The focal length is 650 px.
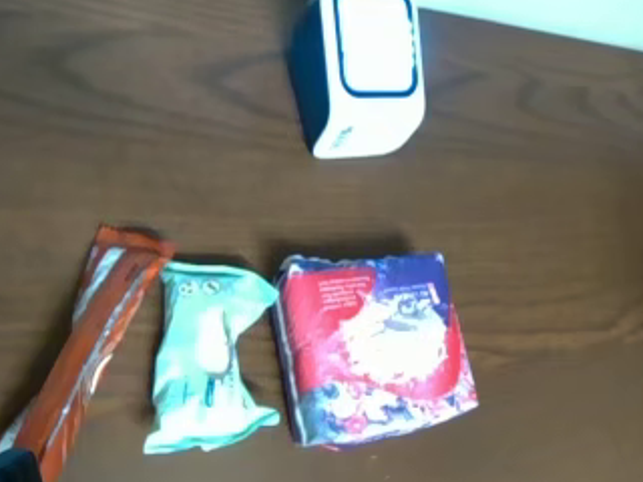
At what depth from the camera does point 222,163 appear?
496 millimetres

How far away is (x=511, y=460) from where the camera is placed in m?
0.528

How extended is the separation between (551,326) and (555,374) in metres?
0.045

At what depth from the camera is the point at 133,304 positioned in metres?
0.414

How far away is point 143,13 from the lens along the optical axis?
1.663ft

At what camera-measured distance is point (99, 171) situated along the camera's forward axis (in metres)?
0.454

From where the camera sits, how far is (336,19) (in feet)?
1.573

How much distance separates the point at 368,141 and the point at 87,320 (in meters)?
0.255

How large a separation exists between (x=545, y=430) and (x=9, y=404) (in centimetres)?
41.8

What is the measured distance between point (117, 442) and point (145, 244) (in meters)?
0.126

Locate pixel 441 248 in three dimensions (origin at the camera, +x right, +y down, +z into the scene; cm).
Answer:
(10.5, 0.6, 56.4)

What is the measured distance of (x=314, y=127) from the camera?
1.694 ft

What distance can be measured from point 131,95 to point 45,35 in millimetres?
69

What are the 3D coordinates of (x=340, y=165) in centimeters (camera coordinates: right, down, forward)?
(1.7, -6.2, 54.4)

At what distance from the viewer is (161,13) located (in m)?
0.513

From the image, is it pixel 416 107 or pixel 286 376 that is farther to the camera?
pixel 416 107

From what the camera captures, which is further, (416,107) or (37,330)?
(416,107)

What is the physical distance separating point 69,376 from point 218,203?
6.46 inches

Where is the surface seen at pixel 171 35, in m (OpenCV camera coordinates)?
(-0.114, -0.158, 0.512)

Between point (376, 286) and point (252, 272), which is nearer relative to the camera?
point (376, 286)

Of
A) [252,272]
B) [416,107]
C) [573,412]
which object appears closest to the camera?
[252,272]

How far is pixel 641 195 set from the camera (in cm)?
71.4

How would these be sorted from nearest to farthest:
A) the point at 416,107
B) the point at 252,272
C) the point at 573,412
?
1. the point at 252,272
2. the point at 416,107
3. the point at 573,412
